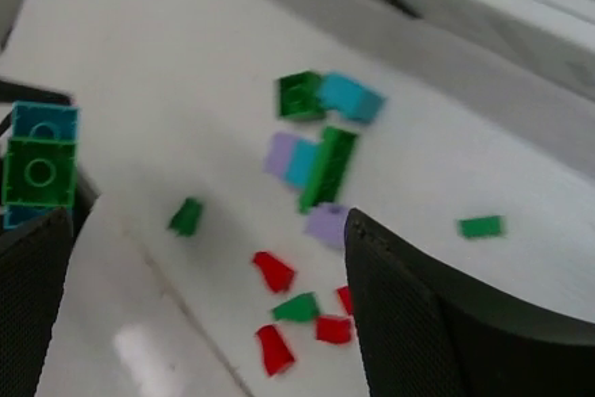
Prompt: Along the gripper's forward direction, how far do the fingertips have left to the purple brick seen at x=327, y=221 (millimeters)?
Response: About 108 millimeters.

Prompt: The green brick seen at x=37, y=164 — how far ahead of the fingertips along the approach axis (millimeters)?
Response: The green brick seen at x=37, y=164 is 75 millimeters ahead.

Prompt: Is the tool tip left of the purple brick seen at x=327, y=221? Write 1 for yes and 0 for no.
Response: 1

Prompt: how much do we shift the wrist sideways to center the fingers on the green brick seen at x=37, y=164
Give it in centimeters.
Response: Close to 8.6 centimeters to the left.

